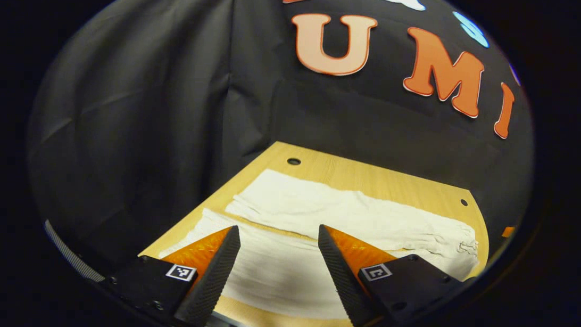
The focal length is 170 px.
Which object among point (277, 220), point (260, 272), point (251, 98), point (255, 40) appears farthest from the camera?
point (251, 98)

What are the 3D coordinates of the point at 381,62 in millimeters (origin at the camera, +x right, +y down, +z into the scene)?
(315, -373, 405)

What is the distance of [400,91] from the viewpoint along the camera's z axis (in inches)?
17.63

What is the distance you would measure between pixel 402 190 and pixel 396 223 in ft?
0.729

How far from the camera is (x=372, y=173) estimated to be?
0.649 metres

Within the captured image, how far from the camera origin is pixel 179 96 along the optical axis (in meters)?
0.476

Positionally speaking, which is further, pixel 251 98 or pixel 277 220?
pixel 251 98

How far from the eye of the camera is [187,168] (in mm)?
670

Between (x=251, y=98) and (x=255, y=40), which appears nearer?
(x=255, y=40)

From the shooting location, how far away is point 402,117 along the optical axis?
521mm

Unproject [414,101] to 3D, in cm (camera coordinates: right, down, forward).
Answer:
(44.7, -23.8, 44.3)

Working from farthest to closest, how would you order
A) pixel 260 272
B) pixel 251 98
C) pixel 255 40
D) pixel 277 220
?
pixel 251 98
pixel 255 40
pixel 277 220
pixel 260 272

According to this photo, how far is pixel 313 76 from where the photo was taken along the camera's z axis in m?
0.563

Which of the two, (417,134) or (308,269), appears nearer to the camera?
(308,269)

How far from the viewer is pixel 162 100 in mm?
429

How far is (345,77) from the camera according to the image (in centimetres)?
51.4

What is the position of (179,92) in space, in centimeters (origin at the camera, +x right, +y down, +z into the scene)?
(-40.7, -29.1, 46.9)

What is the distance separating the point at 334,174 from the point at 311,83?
0.411m

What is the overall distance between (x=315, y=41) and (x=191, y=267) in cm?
68.0

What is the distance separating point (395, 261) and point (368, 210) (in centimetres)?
42.2

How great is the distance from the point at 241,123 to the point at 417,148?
0.787 metres

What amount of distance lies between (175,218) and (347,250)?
91.0cm

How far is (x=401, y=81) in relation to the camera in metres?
0.416
